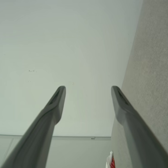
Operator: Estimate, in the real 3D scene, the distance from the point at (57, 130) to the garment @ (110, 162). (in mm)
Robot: Roughly 653 mm in a straight line.
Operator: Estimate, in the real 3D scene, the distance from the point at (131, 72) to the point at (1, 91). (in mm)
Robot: Roughly 889 mm in a straight line.
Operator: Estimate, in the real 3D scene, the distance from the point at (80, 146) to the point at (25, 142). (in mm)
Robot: Roughly 1180 mm in a straight line.
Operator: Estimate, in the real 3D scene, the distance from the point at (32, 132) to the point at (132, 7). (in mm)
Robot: Roughly 605 mm in a straight line.
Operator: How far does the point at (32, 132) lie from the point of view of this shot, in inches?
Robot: It's roughly 2.6 in from the lens.
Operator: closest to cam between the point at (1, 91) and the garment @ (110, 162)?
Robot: the garment @ (110, 162)
